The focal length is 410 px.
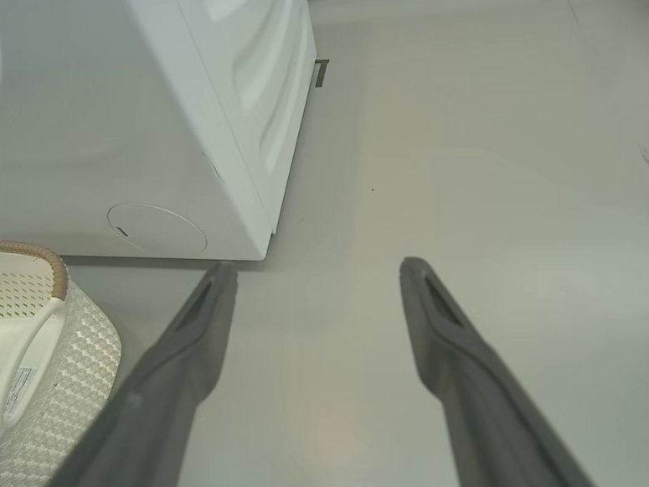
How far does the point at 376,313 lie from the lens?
458mm

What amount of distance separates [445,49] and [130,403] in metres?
0.752

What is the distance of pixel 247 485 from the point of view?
0.392 meters

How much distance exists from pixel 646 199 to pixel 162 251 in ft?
1.879

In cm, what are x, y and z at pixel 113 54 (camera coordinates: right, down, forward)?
(-14.1, -12.6, 26.5)

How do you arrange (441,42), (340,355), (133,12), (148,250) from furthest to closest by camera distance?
(441,42) > (148,250) > (340,355) > (133,12)

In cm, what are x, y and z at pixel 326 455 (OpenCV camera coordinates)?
(0.2, 19.6, 39.4)

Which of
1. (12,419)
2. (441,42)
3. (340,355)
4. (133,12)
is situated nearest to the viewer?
(133,12)

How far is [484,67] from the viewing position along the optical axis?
645 millimetres

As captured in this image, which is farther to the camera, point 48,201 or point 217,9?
point 48,201

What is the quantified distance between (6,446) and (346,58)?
0.684 metres

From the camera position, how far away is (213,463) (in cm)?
40.8

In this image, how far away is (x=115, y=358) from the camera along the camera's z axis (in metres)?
0.450

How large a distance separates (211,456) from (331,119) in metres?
0.475

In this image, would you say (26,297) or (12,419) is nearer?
(12,419)

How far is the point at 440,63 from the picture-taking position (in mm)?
668

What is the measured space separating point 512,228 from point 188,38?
397mm

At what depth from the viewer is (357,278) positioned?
0.484 metres

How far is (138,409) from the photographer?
6.7cm

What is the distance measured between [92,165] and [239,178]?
132 millimetres

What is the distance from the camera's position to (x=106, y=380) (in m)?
0.434

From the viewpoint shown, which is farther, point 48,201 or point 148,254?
point 148,254

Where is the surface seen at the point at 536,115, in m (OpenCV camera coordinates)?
(0.300, -0.181, 0.576)
